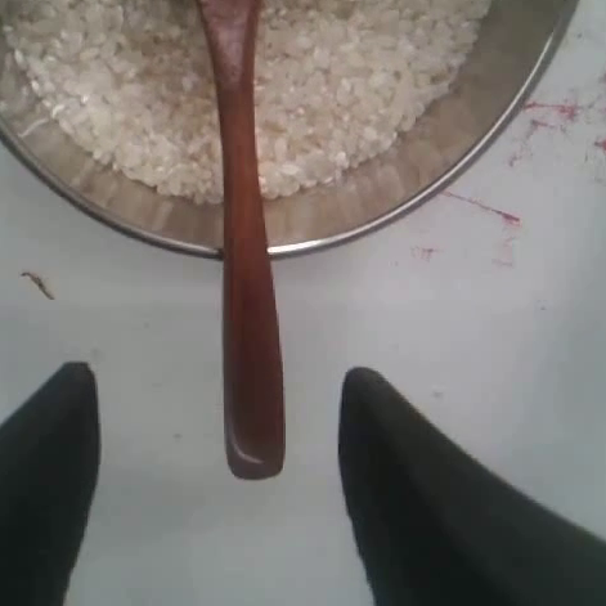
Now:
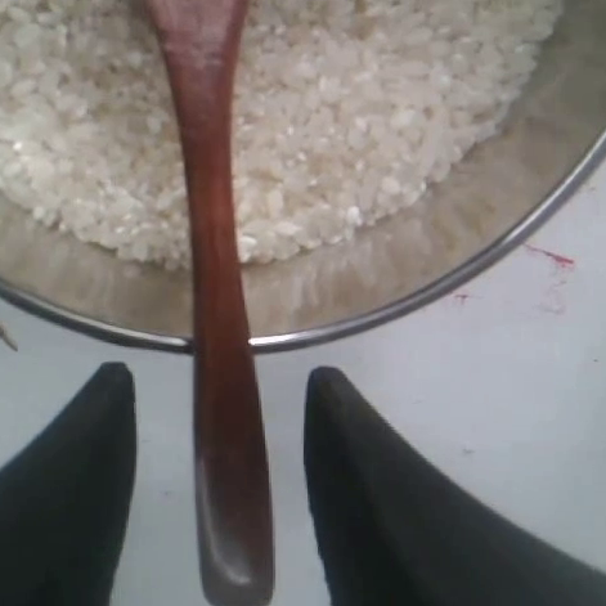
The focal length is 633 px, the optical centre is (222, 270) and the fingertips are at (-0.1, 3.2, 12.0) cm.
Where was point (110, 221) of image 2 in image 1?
[152, 162]
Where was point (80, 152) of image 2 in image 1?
[130, 105]
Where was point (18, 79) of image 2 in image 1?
[85, 47]
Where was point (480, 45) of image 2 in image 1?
[435, 22]
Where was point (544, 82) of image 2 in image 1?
[484, 51]
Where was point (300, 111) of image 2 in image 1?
[299, 75]
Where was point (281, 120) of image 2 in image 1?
[285, 82]
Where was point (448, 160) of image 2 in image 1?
[413, 113]
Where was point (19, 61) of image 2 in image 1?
[87, 32]
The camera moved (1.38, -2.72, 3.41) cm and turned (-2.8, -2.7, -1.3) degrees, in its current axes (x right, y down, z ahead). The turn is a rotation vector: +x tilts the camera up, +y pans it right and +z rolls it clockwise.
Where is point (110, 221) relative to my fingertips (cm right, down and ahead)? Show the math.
In image 1: (152, 162)
Lens distortion: small
Without the rotation = (152, 162) rotated by (2.8, 2.7, 1.3) degrees = (184, 129)
Parallax in y = 129 - 221 = -92 px
Pixels from centre = 129 - 270 = -141 px
Depth = (focal length · move down - pixels from centre · move ahead) / parallax = (633 · (-2.72) - (-141) · 3.41) / (-92) = (-1721.76 - (-480.81)) / (-92) = -1240.95 / (-92) = 13.5 cm
Right of the camera = (x - centre x) · depth / focal length = (110 - 222) · 13.5 / 633 = -2.4 cm
Down from the camera = (y - centre y) · depth / focal length = (221 - 270) · 13.5 / 633 = -1.0 cm
From the fingertips = (right, down, depth) - fingertips = (-2.4, -1.0, 13.5) - (-0.1, 3.2, 12.0) = (-2.3, -4.2, 1.5) cm
Between the fingers? no
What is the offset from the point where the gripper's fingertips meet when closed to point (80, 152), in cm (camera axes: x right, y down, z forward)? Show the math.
In image 1: (130, 105)
Lens distortion: small
Without the rotation = (130, 105) rotated by (2.8, 2.7, 1.3) degrees = (163, 71)
Parallax in x = 163 - 80 = 83 px
Pixels from centre = 163 - 222 = -59 px
Depth = (focal length · move right - pixels from centre · move ahead) / parallax = (633 · 1.38 - (-59) · 3.41) / 83 = (873.54 - (-201.19)) / 83 = 1074.73 / 83 = 12.9 cm
Right of the camera = (x - centre x) · depth / focal length = (80 - 222) · 12.9 / 633 = -2.9 cm
Down from the camera = (y - centre y) · depth / focal length = (152 - 270) · 12.9 / 633 = -2.4 cm
From the fingertips = (right, down, depth) - fingertips = (-2.9, -2.4, 12.9) - (-0.1, 3.2, 12.0) = (-2.8, -5.6, 0.9) cm
Between the fingers? no
